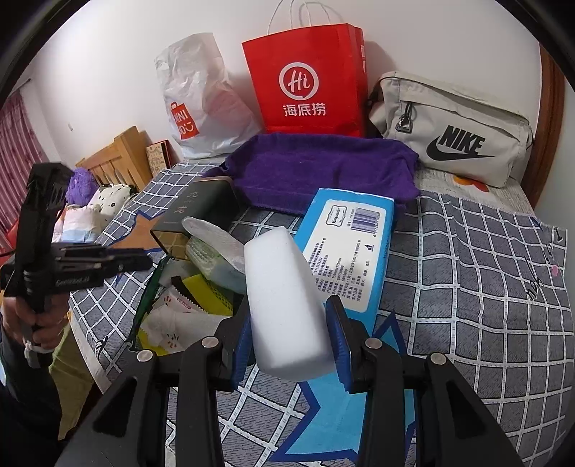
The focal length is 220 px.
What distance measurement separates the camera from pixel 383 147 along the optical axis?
363mm

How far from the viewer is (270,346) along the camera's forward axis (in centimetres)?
9.4

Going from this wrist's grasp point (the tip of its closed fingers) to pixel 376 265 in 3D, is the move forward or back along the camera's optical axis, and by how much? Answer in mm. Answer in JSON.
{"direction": "forward", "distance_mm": 42}

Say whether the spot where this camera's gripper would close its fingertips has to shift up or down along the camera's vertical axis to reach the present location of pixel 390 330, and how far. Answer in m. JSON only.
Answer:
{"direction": "down", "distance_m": 0.045}

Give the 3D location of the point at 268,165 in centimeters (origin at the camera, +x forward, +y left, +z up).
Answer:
(41.8, 4.7, 15.6)

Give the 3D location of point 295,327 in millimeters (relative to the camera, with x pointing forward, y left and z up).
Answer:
(95, -2, -37)

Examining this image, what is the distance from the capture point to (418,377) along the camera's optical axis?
0.061 meters

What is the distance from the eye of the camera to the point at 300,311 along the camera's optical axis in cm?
9.9

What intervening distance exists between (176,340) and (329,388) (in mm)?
147

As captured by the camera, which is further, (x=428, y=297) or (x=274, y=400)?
(x=428, y=297)

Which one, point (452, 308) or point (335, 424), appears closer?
point (335, 424)

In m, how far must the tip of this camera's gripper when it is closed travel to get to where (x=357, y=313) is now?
0.051

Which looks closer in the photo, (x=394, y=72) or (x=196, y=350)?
(x=196, y=350)

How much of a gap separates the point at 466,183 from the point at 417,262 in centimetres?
24.4

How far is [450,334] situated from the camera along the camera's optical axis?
15.5 centimetres

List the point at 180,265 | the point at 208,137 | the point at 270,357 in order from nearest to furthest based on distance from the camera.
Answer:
the point at 270,357 < the point at 180,265 < the point at 208,137

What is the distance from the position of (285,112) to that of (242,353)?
0.476 meters

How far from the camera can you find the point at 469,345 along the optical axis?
145mm

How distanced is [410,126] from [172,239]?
42.9 centimetres

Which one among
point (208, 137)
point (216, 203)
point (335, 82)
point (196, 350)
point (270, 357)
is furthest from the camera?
point (208, 137)

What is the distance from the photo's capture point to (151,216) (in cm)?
38.8

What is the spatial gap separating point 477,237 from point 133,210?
664 mm

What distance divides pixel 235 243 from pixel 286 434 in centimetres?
18.2

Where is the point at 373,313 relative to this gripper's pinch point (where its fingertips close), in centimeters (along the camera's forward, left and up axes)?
(1.9, -5.8, -1.3)

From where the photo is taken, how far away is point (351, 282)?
0.539 ft

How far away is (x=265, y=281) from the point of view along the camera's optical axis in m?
0.113

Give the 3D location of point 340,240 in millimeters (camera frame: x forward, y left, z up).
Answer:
(193, -43, 4)
